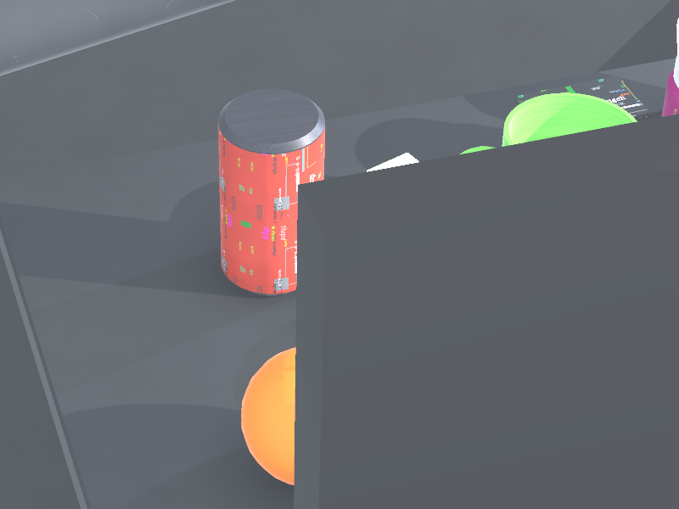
Point (x=324, y=347) is how far from the camera in cm?
42.7 cm
Can you tell if point (x=515, y=8) is closer to the camera than the can at (x=265, y=184)?
nope
How far back from the lens is point (x=307, y=343) in cm?
44.1 cm
Q: distance between the can at (x=265, y=184) and point (x=323, y=126) in cm?
5.1 cm
Estimate the camera's range to point (x=323, y=126). [cm]
115.1 cm
70 cm: is point (x=530, y=139) farther than that from the camera?
yep
